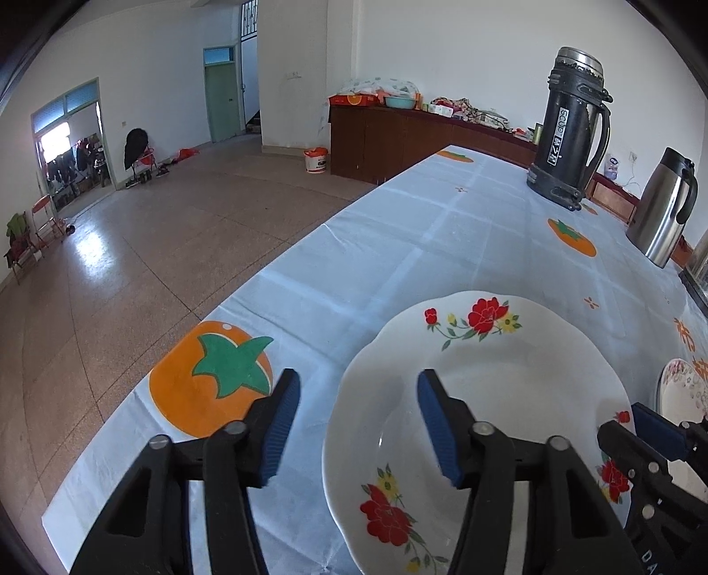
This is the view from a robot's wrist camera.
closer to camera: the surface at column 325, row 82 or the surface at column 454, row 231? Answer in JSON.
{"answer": "surface at column 454, row 231"}

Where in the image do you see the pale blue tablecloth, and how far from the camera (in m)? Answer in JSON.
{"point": [443, 248], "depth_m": 0.240}

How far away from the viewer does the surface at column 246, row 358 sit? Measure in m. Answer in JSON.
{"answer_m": 0.152}

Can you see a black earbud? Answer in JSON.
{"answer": false}

